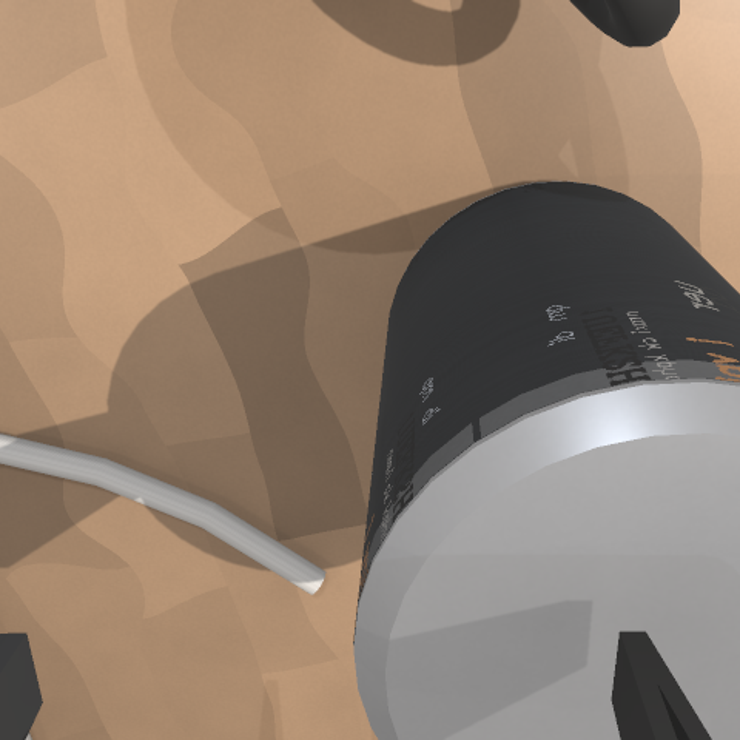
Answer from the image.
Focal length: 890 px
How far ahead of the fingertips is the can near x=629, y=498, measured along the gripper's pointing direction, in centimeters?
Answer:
0.7 cm
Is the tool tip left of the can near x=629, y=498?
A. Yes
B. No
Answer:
A.
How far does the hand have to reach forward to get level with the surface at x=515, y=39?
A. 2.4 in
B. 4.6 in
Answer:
B.
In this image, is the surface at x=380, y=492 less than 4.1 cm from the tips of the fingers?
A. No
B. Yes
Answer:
B.
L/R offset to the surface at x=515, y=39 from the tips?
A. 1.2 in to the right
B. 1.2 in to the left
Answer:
A.
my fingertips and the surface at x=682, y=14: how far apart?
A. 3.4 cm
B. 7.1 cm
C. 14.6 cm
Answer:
C.
